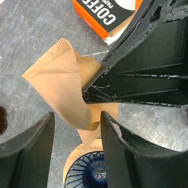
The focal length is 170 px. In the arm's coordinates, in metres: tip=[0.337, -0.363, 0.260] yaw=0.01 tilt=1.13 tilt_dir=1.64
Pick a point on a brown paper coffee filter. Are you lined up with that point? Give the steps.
Brown paper coffee filter: pixel (59, 78)
Going straight down, the gripper lands at: (76, 115)
Gap right in the image ≈ -0.009 m
Gap up in the image ≈ 0.024 m
Image right, in the arm's axes = (cos(yaw), sin(yaw)) = (cos(0.01), sin(0.01)) = (1.000, 0.010)
Image up, in the arm's axes = (-sin(yaw), cos(yaw)) = (-0.010, 1.000)
Move = gap right × image right + gap up × image up = -0.009 × (1.000, 0.010) + 0.024 × (-0.010, 1.000) = (-0.009, 0.024) m
Target = tip + move = (0.337, -0.363) + (-0.009, 0.024) = (0.328, -0.339) m
Distance to move = √((-0.009)² + 0.024²) = 0.026 m
Lined up (within 0.02 m)? 0.026 ≥ 0.02, so no
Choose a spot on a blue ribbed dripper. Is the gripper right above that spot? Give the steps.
Blue ribbed dripper: pixel (94, 174)
Going straight down, the gripper lands at: (76, 115)
Gap right in the image ≈ 0.005 m
Gap up in the image ≈ -0.080 m
Image right, in the arm's axes = (cos(yaw), sin(yaw)) = (cos(0.01), sin(0.01)) = (1.000, 0.010)
Image up, in the arm's axes = (-sin(yaw), cos(yaw)) = (-0.010, 1.000)
Move = gap right × image right + gap up × image up = 0.005 × (1.000, 0.010) + (-0.080) × (-0.010, 1.000) = (0.006, -0.080) m
Target = tip + move = (0.337, -0.363) + (0.006, -0.080) = (0.343, -0.443) m
Distance to move = √(0.006² + (-0.080)²) = 0.080 m
Lined up (within 0.02 m)? 0.080 ≥ 0.02, so no
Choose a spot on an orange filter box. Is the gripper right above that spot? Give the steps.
Orange filter box: pixel (110, 13)
Going straight down, the gripper lands at: (76, 115)
Gap right in the image ≈ 0.049 m
Gap up in the image ≈ 0.243 m
Image right, in the arm's axes = (cos(yaw), sin(yaw)) = (cos(0.01), sin(0.01)) = (1.000, 0.010)
Image up, in the arm's axes = (-sin(yaw), cos(yaw)) = (-0.010, 1.000)
Move = gap right × image right + gap up × image up = 0.049 × (1.000, 0.010) + 0.243 × (-0.010, 1.000) = (0.047, 0.243) m
Target = tip + move = (0.337, -0.363) + (0.047, 0.243) = (0.384, -0.120) m
Distance to move = √(0.047² + 0.243²) = 0.248 m
Lined up (within 0.02 m)? 0.248 ≥ 0.02, so no
